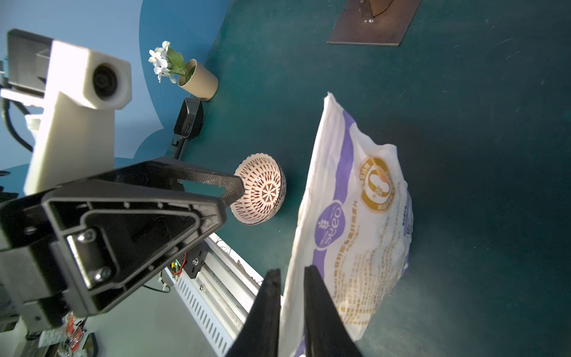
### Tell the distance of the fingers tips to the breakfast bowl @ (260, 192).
about 11.2 inches

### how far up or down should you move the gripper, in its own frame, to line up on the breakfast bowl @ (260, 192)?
down by 4.5 inches

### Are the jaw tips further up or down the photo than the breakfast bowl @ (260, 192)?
down

